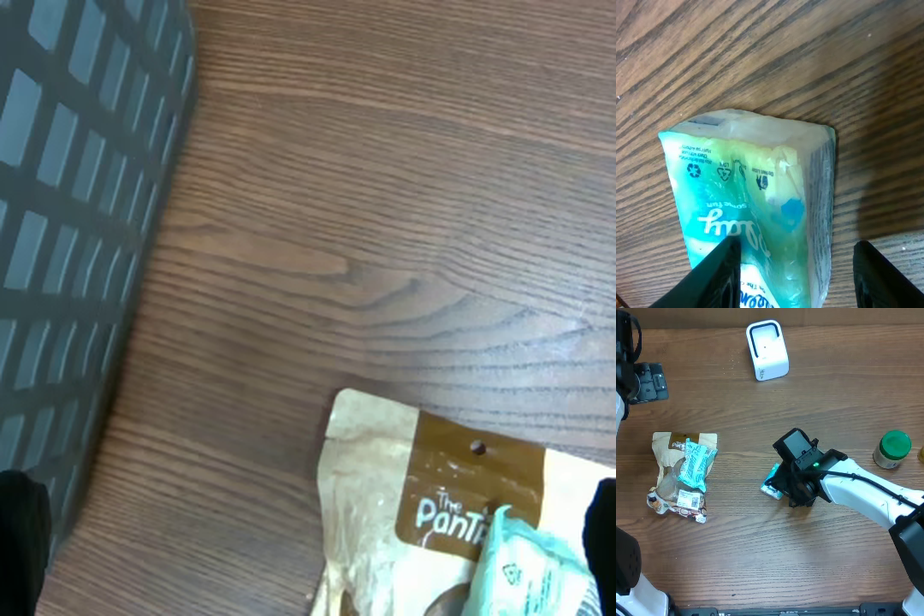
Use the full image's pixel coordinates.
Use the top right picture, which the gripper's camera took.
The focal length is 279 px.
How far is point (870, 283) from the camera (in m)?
0.076
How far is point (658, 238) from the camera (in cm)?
15.3
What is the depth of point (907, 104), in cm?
8.0
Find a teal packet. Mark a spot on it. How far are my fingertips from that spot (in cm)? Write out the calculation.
Where the fingertips would meet: pixel (803, 255), depth ≈ 9.5 cm
Teal packet: pixel (751, 201), depth ≈ 8.3 cm
Forward = object depth − fingertip depth = 8.3 − 9.5 = -1.2 cm
Right of the fingertips ≈ -1.5 cm
Down from the fingertips ≈ -2.0 cm
Total distance = √(forward² + right² + down²) = √((-1.2)² + (-1.5)² + (-2.0)²) = 2.8 cm
